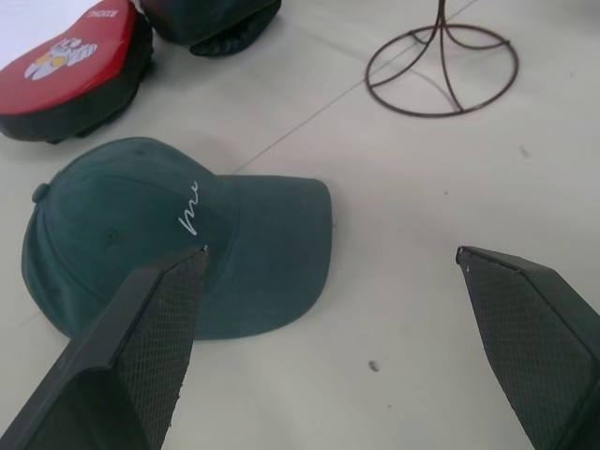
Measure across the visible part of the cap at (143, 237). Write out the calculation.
Real span ≈ 23.5 cm
Edge pixels: (26, 236), (330, 240)
Span in pixels = √((330 − 26)² + (240 − 236)²) = 304 px
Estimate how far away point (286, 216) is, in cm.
29.3
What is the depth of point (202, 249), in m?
0.102
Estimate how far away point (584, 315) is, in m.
0.065
